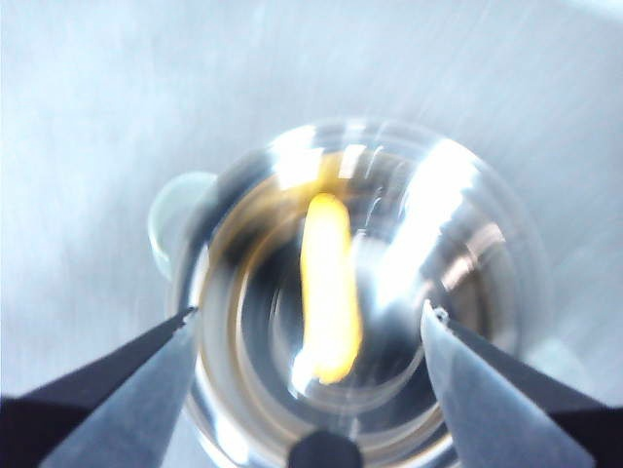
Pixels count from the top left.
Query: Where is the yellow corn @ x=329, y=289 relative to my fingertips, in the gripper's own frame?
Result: 0.8 centimetres right, 8.5 centimetres down, 17.4 centimetres forward.
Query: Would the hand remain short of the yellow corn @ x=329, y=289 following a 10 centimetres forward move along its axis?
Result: Yes.
